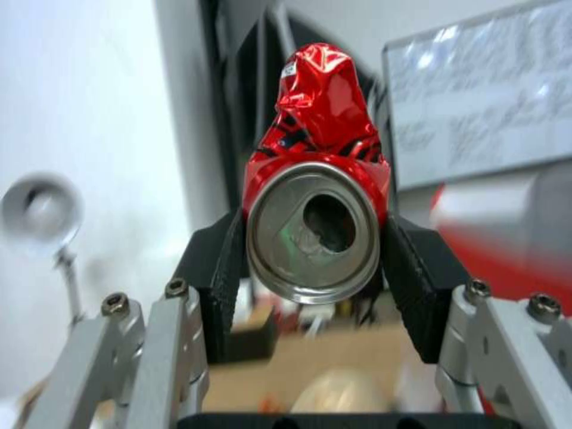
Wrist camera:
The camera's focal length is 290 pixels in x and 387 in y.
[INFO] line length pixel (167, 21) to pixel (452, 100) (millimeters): 2237
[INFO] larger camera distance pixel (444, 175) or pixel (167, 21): pixel (444, 175)
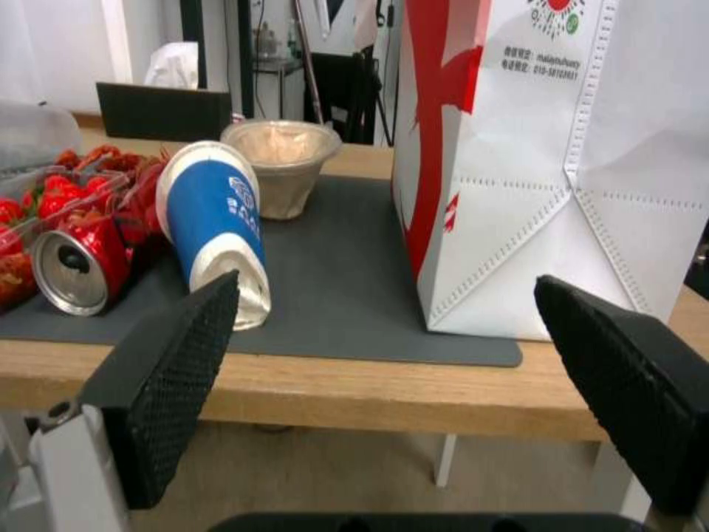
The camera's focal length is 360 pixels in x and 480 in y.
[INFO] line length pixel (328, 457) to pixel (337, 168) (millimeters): 793
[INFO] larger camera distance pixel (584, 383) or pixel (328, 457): pixel (328, 457)
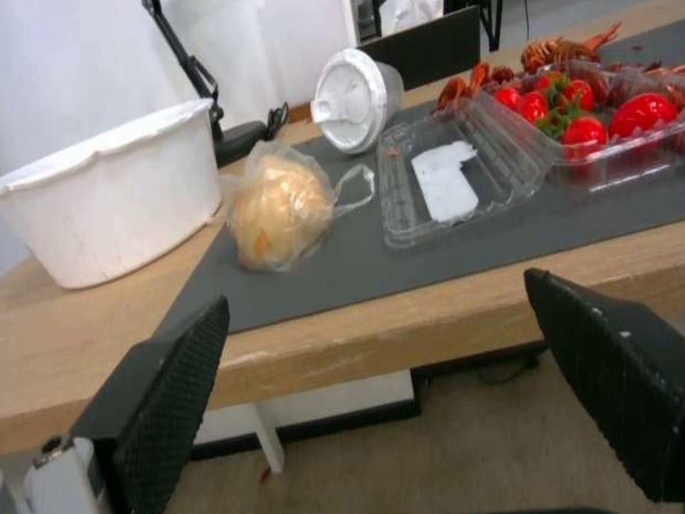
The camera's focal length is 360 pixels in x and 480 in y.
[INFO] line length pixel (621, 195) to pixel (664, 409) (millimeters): 194
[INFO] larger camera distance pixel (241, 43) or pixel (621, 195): pixel (241, 43)
